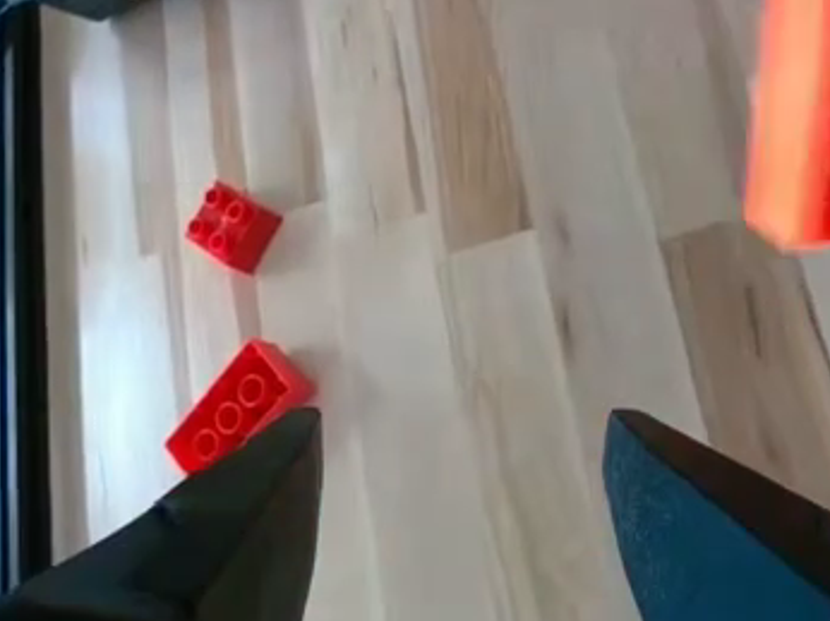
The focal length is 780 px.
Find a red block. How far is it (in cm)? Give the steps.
Pixel: (260, 389)
Edge pixels: (182, 467), (289, 360)
Apparent span = √((289 − 182)² + (467 − 360)²) = 151 px
Physical span ≈ 6.8 cm
Distance = focal length × physical span ÷ apparent span = 780 × 6.8 ÷ 151 = 35.1 cm
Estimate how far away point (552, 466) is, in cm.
28.9
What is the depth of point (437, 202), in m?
0.33
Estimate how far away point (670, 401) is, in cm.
27.5
